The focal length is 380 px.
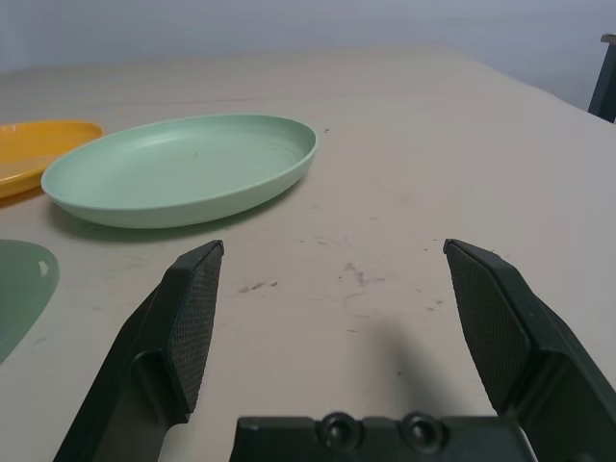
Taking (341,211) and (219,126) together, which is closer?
(341,211)

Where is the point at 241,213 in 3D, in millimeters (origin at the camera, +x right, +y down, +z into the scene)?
(-38, -11, 231)

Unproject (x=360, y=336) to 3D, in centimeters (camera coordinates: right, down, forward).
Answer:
(2.3, 4.2, 15.0)

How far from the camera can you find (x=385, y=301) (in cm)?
16.4

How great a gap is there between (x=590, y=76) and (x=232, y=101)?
0.75 meters

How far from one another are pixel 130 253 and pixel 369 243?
0.13 metres

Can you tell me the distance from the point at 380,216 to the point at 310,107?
9.37 inches

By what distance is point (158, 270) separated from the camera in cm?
19.5

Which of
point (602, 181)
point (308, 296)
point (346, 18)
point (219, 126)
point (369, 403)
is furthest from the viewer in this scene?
point (346, 18)

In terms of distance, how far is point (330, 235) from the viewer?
0.681 ft

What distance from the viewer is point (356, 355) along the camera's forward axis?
14.2cm

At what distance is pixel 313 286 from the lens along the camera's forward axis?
0.18 meters

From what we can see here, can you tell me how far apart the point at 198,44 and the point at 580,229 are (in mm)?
730

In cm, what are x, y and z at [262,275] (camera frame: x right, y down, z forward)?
(-2.0, 2.2, 18.5)

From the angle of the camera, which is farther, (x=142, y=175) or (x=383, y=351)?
(x=142, y=175)

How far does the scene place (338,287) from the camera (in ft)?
0.57

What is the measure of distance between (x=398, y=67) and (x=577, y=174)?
0.38m

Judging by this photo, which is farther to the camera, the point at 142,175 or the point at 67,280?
the point at 142,175

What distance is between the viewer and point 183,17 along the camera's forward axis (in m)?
0.71

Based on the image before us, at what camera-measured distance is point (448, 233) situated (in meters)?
0.20

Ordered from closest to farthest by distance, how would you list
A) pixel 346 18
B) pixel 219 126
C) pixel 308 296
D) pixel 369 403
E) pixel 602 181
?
1. pixel 369 403
2. pixel 308 296
3. pixel 602 181
4. pixel 219 126
5. pixel 346 18

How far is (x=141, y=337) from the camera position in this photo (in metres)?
0.08

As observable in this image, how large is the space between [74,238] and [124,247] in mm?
38
